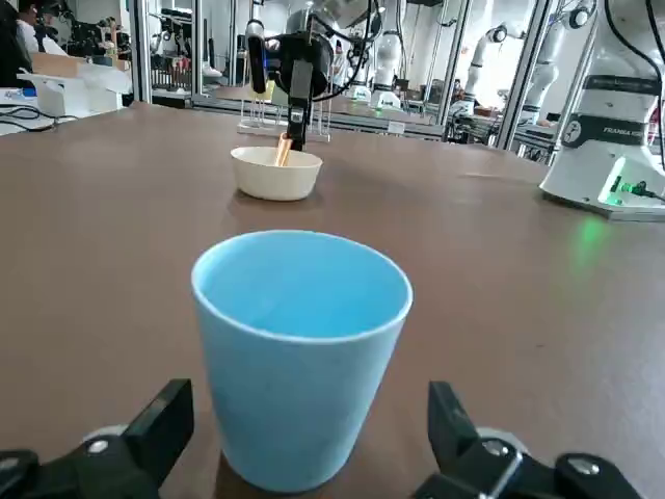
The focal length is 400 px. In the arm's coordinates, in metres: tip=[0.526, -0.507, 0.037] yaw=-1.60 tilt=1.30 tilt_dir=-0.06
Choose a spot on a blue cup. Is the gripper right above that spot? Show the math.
Blue cup: at (301, 311)
Going straight down, the gripper lands at: (304, 460)
Gap right in the picture ≈ -0.008 m
Gap up in the picture ≈ 0.032 m
Picture right, in the arm's axes = (cos(yaw), sin(yaw)) = (cos(-1.60), sin(-1.60)) = (-0.029, -1.000)
Picture up, in the arm's axes = (-sin(yaw), cos(yaw)) = (1.000, -0.029)
Move = gap right × picture right + gap up × picture up = -0.008 × (-0.029, -1.000) + 0.032 × (1.000, -0.029) = (0.032, 0.007) m
New position = tip + move = (0.526, -0.507) + (0.032, 0.007) = (0.558, -0.500) m
Length of the move = √(0.032² + 0.007²) = 0.033 m
Lined up (within 0.02 m)? 0.033 ≥ 0.02, so no
